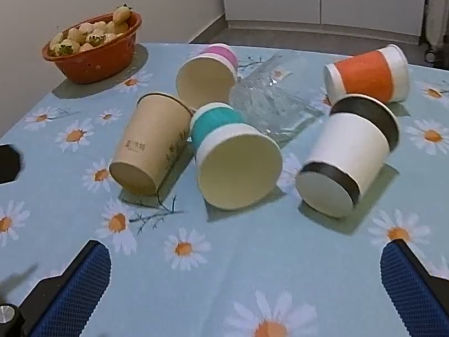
Prompt: Imagine a barrier running down the left edge of the frame. Which would be nearer to it sideways, the orange-sleeved cup @ <379, 72> or the tan paper cup @ <157, 132>?
Response: the tan paper cup

Prompt: Suppose the picture is rotated 270 degrees clockwise. Is the orange-sleeved cup @ <379, 72> then in the top or bottom half?
Response: top

